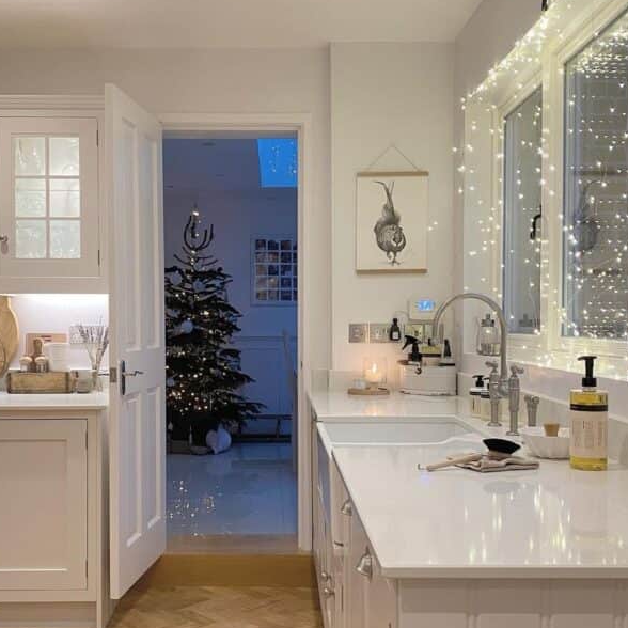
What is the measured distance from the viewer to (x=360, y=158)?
3.74 metres

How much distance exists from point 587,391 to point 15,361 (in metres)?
2.73

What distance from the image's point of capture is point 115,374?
9.97ft

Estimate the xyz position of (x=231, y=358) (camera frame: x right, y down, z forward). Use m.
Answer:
(-0.72, 0.39, 6.94)

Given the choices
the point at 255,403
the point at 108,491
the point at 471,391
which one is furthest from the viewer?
the point at 255,403

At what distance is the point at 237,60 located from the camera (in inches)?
148

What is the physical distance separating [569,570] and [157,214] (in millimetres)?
2937

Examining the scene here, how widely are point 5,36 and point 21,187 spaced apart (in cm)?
72

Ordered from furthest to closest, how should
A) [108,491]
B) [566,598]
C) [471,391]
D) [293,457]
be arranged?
[293,457], [108,491], [471,391], [566,598]

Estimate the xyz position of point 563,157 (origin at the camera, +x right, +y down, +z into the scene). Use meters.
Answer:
(0.84, -0.53, 2.78)

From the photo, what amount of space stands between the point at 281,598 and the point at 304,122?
2.16m

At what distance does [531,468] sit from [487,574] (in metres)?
0.77

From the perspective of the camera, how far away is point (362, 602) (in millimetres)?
1623

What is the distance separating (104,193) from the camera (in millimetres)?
3402

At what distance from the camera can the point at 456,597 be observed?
1102 millimetres

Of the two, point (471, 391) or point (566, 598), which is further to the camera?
point (471, 391)

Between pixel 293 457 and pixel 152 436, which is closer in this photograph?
pixel 152 436

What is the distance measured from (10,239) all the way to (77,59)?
0.95 metres

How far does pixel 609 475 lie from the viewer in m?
1.77

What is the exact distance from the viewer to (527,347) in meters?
3.09

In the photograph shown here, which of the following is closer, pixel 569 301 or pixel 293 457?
pixel 569 301

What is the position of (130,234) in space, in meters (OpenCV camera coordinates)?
(-0.76, -0.33, 3.32)

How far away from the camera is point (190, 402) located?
6.58 m
